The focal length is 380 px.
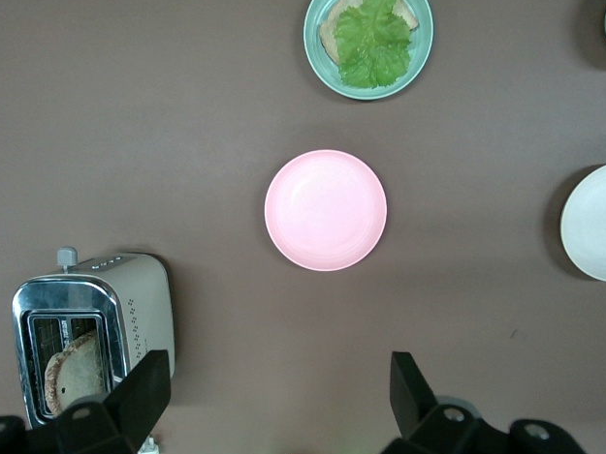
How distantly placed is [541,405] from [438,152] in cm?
48.9

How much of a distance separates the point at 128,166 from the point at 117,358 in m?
0.32

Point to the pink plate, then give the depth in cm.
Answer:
(327,210), 63.6 cm

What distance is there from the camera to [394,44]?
582 mm

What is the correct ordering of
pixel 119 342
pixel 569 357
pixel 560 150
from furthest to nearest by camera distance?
pixel 569 357 → pixel 560 150 → pixel 119 342

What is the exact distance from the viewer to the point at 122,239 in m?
0.66

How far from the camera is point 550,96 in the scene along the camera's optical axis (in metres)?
0.60

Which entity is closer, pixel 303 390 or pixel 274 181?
pixel 274 181

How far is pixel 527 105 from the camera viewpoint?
60.4 cm

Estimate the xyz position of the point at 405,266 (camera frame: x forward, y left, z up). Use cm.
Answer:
(64.4, -17.6, -6.8)

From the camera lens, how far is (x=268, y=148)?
63.1cm

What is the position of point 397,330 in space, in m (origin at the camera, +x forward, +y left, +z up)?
(0.657, -0.165, -0.183)

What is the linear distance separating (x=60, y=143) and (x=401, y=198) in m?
0.59

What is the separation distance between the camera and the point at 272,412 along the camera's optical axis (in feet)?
2.25

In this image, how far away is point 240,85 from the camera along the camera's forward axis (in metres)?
0.62

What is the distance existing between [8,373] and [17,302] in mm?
328

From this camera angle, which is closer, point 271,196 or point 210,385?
point 271,196

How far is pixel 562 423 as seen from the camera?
66.3cm
